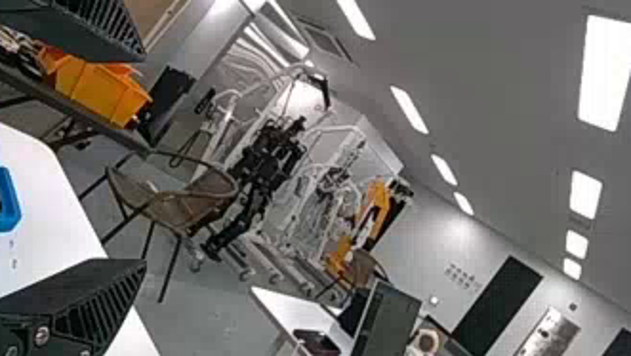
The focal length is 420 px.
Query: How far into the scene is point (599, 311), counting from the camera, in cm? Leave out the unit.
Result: 690
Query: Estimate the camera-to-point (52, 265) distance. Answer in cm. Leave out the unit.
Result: 46
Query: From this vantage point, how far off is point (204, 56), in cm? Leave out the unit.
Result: 544
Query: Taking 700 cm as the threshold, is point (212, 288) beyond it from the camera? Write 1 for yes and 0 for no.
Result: 0
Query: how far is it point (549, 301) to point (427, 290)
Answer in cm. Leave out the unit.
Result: 195
